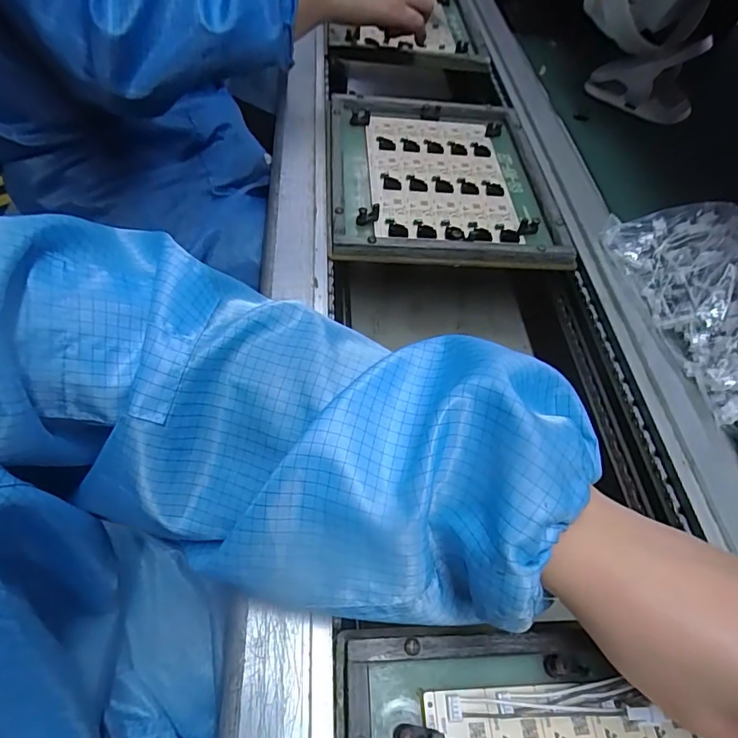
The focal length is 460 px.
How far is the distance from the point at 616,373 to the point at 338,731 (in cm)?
28.7

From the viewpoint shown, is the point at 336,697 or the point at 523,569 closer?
the point at 523,569

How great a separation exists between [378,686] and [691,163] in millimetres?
965

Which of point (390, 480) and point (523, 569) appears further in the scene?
point (390, 480)

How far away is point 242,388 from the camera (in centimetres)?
21.4

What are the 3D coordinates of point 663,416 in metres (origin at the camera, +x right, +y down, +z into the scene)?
(0.195, 0.033, 0.307)

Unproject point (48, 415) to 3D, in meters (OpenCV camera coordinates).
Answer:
(-0.142, 0.021, 0.204)

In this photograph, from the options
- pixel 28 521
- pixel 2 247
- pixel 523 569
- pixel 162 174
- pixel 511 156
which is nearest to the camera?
pixel 523 569

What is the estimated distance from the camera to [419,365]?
0.727 feet

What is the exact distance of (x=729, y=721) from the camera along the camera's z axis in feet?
0.519

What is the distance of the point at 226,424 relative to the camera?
0.706ft

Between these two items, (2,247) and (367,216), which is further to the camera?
(367,216)

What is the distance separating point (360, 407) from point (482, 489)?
6.0 cm

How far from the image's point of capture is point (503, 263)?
390 mm

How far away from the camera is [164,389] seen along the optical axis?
0.191 meters

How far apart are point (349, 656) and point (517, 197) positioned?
408mm

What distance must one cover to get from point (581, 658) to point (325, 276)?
29.0 centimetres

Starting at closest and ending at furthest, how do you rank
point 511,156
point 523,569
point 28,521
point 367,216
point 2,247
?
1. point 523,569
2. point 2,247
3. point 28,521
4. point 367,216
5. point 511,156

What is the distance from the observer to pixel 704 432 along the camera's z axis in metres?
0.294

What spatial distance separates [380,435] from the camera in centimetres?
19.8

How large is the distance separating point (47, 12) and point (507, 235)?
39.6cm

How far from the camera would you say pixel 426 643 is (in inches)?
8.25

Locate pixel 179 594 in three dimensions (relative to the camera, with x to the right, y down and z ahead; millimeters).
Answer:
(-159, 190, 377)
